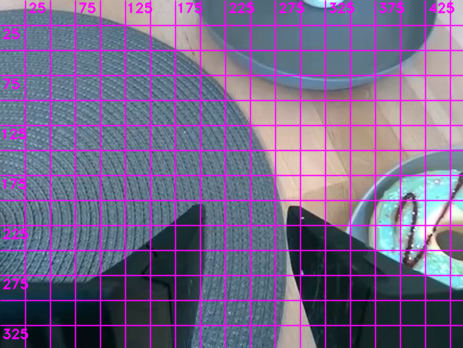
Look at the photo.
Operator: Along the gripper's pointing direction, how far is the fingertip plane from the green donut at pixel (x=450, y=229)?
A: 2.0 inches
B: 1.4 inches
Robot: A
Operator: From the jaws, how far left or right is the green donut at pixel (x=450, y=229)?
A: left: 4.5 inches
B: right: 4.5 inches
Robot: B
